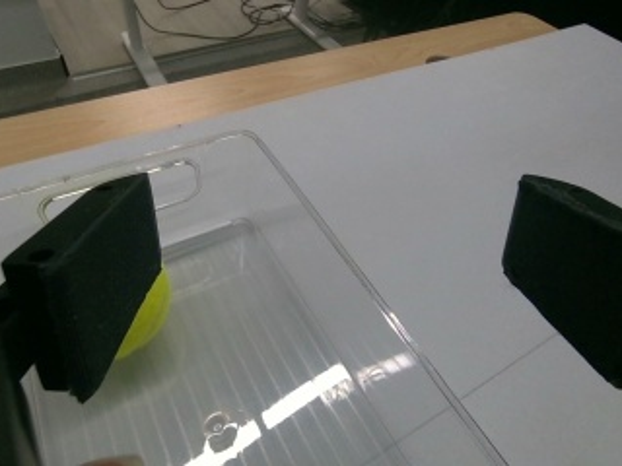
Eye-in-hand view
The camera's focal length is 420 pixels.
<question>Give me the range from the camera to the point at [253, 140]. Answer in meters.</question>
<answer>0.246 meters.</answer>
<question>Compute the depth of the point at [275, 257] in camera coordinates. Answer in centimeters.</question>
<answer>28.1 centimeters.</answer>
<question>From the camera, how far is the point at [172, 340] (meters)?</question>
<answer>0.236 meters.</answer>
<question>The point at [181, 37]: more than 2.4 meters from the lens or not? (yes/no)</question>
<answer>No.</answer>
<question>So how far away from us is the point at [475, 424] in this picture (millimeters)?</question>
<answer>150 millimeters.</answer>
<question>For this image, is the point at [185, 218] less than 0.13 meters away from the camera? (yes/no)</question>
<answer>No.</answer>
